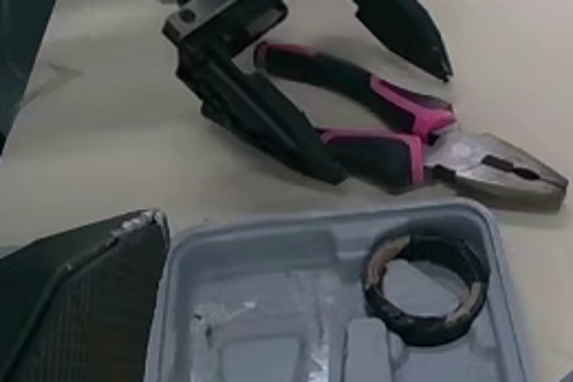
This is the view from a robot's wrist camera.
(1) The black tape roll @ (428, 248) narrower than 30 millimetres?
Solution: No.
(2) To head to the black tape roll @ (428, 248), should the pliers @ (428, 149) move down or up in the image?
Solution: Down.
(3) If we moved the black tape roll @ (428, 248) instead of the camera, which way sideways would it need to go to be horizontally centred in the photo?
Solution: Left.
